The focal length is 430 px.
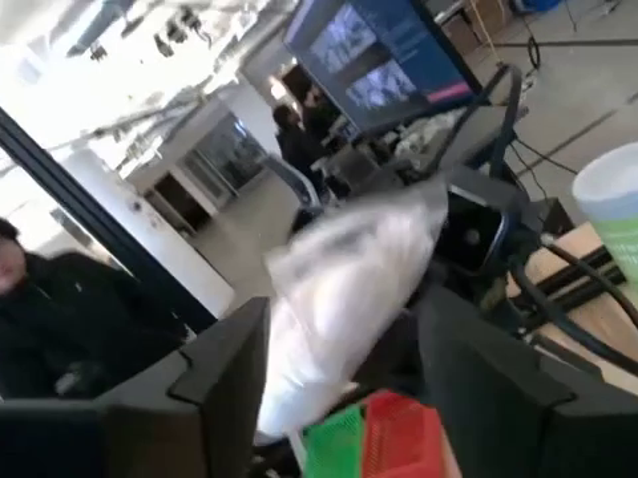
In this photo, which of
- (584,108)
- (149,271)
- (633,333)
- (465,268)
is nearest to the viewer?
(465,268)

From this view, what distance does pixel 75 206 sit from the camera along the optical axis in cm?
64.7

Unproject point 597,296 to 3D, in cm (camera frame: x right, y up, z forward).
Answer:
(42.2, -8.8, 66.6)

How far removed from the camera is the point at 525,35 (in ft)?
15.93

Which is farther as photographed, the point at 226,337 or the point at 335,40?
the point at 335,40

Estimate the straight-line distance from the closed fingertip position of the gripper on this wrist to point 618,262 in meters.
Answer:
0.57

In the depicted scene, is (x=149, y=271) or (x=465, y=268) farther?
(x=149, y=271)

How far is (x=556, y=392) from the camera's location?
0.204ft

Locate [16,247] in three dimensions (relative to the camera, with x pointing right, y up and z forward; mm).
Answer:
(-927, -27, 1280)

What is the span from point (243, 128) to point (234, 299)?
7.779 ft

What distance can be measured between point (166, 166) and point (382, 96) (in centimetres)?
479.6

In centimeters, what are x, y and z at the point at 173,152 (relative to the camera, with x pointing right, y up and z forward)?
(-185.3, 110.4, 541.7)

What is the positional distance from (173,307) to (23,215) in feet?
11.73

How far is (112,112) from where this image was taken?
4605 millimetres

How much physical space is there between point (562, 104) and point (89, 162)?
4.04 meters

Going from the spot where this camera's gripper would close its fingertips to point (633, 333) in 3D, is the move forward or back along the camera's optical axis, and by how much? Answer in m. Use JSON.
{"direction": "forward", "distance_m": 0.472}

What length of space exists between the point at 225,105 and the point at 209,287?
2474 millimetres

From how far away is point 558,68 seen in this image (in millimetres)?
3823

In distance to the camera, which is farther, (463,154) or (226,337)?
(463,154)

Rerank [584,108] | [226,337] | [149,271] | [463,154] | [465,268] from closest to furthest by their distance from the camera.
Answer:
[226,337], [465,268], [149,271], [463,154], [584,108]

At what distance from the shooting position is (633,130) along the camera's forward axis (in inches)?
96.53

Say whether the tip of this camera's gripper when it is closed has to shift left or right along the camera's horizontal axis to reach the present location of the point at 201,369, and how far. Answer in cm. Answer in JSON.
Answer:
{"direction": "left", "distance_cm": 2.5}

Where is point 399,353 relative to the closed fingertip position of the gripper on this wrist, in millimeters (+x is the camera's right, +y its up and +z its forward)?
(31, -34, 93)

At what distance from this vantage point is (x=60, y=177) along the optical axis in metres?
0.64

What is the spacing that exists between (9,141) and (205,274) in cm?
381.4

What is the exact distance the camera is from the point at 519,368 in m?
0.07

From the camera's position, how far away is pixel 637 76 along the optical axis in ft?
9.36
